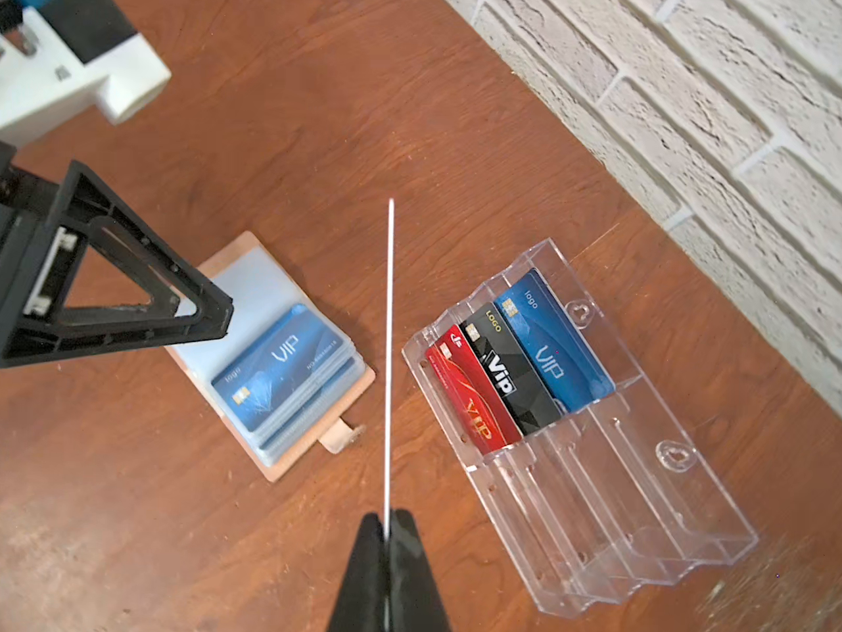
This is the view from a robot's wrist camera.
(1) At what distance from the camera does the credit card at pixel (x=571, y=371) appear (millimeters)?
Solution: About 294 mm.
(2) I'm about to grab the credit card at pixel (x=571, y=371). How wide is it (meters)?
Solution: Somewhere near 0.036 m.
